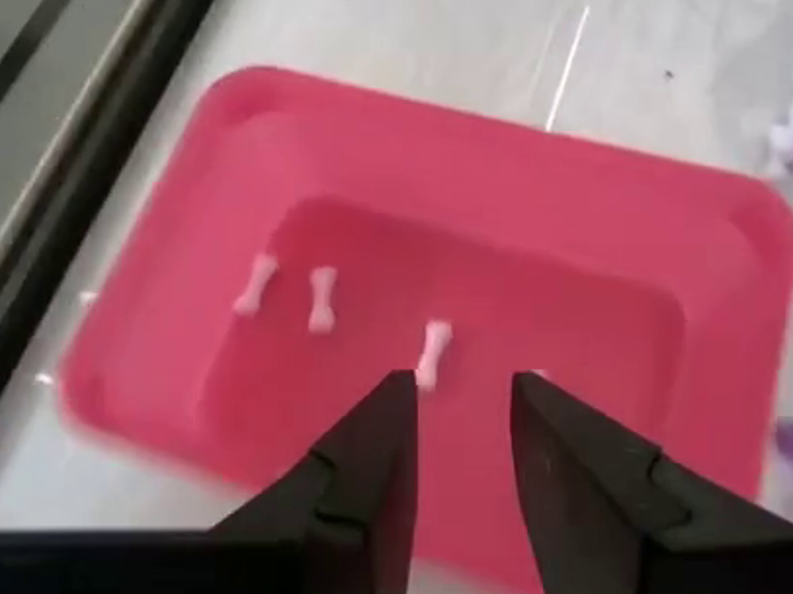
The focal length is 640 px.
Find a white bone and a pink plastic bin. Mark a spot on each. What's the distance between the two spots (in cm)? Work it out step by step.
White bone: at (249, 301), depth ≈ 24.2 cm
Pink plastic bin: at (600, 256), depth ≈ 22.9 cm
Gap across the image ≈ 13.2 cm
Depth gap = 24.2 - 22.9 = 1.3 cm
Distance = √(gap across the image² + depth gap²) = √(13.2² + 1.3²) = 13.3 cm
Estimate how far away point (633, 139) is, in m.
0.257
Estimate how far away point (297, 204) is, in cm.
25.9
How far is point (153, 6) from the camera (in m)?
0.291
